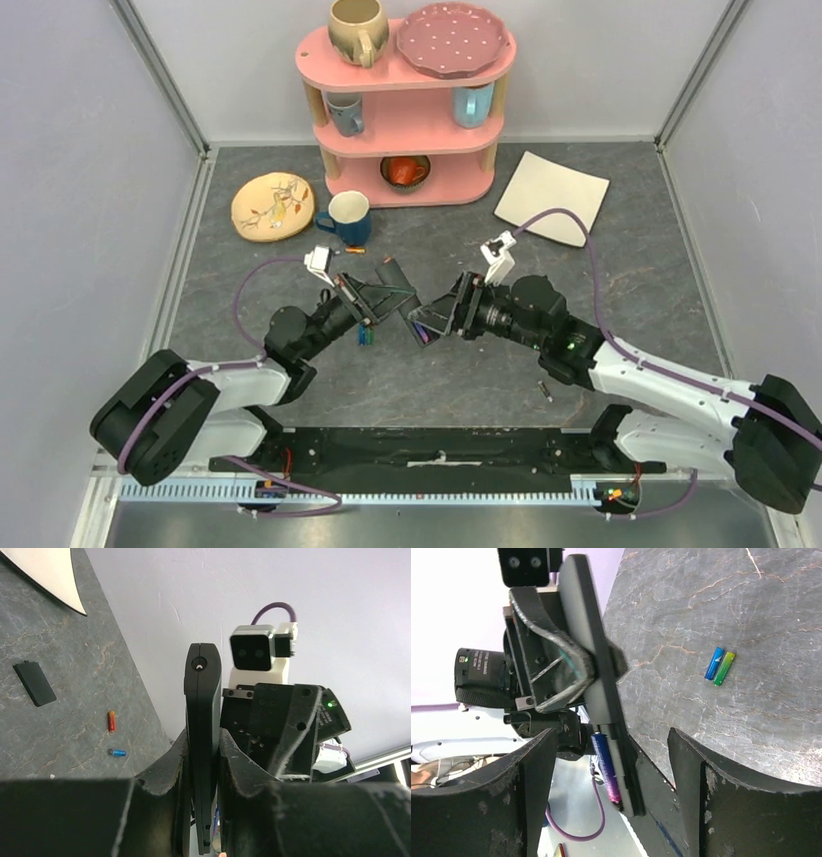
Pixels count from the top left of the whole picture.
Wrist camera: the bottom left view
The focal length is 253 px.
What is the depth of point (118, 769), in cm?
44.3
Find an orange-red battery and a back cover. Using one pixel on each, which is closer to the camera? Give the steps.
Orange-red battery: at (111, 720), depth: about 47.3 cm
Back cover: at (36, 684), depth: about 32.3 cm
Compare the depths: 32.3 < 47.3
Closer: back cover
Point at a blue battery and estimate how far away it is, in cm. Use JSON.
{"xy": [117, 754], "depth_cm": 45.0}
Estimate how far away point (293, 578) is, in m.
0.71
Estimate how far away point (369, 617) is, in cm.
73.2
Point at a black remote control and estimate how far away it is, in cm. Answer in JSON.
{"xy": [203, 689], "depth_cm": 8.7}
